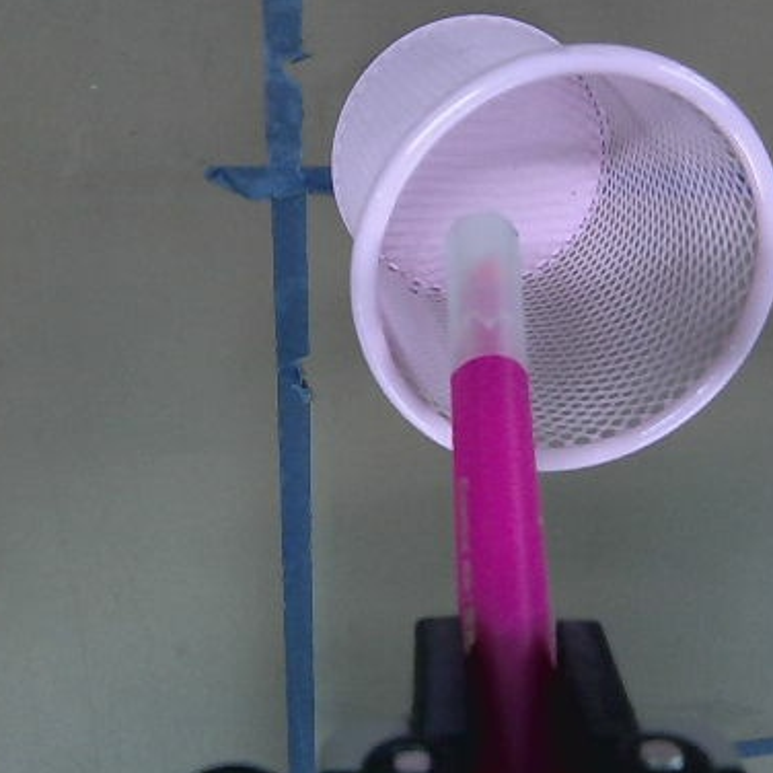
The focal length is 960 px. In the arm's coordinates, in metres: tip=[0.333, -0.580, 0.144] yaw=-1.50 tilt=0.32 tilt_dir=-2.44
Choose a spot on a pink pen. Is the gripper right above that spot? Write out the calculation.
Pink pen: at (500, 514)
Where the gripper would land: (508, 679)
Error right in the image ≈ 0.002 m
Error up in the image ≈ 0.023 m
Image right, in the arm's axes = (cos(yaw), sin(yaw)) = (cos(-1.50), sin(-1.50)) = (0.071, -0.997)
Image up, in the arm's axes = (-sin(yaw), cos(yaw)) = (0.997, 0.071)
Move = error right · image right + error up · image up = 0.002 · (0.071, -0.997) + 0.023 · (0.997, 0.071) = (0.023, 0.000) m
New position = tip + move = (0.333, -0.580) + (0.023, 0.000) = (0.356, -0.580) m
Length of the move = √(0.023² + 0.000²) = 0.023 m
Lined up (within 0.02 m)? 0.023 ≥ 0.02, so no
